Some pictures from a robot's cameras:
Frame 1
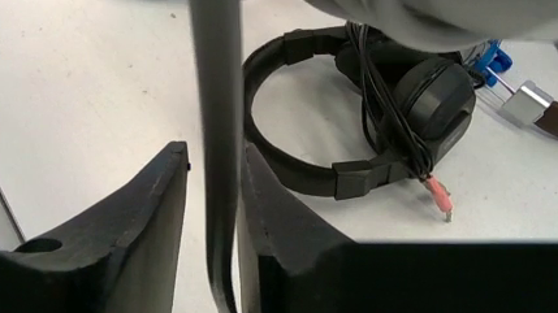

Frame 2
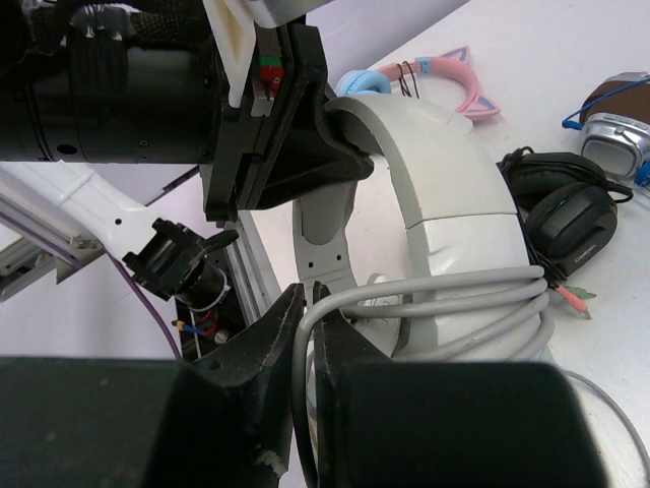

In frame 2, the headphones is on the right.
